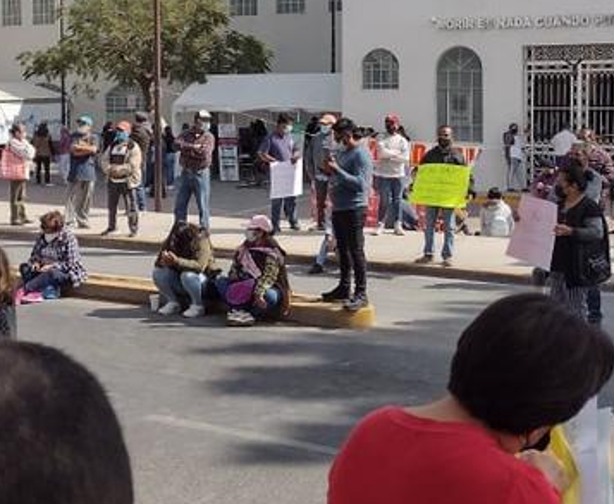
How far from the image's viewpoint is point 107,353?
9.97m

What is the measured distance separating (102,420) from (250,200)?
23.9 metres

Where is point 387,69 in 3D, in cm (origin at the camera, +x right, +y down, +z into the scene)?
(184, -414, 2733)

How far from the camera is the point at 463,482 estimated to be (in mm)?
2269

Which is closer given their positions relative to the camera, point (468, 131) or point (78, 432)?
point (78, 432)

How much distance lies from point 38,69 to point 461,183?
23.7 metres

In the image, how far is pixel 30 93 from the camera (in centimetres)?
4132

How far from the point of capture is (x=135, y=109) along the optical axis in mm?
39720

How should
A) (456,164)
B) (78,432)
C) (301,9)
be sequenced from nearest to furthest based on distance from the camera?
(78,432)
(456,164)
(301,9)

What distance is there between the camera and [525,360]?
2419 millimetres

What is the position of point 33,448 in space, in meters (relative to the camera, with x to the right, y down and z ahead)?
(-0.29, 0.21, 1.31)

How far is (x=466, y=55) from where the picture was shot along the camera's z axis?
2632cm

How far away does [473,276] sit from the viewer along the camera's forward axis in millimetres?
14485

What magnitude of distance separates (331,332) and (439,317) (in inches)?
52.3

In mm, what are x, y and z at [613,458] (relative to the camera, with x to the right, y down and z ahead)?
(821, 549, 3337)

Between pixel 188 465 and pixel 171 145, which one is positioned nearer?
pixel 188 465

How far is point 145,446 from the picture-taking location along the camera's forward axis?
7379mm

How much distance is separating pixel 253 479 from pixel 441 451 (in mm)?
4600

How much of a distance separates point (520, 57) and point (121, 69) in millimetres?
11981

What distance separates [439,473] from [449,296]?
1091 centimetres

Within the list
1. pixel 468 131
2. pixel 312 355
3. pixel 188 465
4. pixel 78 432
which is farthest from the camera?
pixel 468 131

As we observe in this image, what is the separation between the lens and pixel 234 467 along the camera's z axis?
700cm

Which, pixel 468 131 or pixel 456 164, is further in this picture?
pixel 468 131
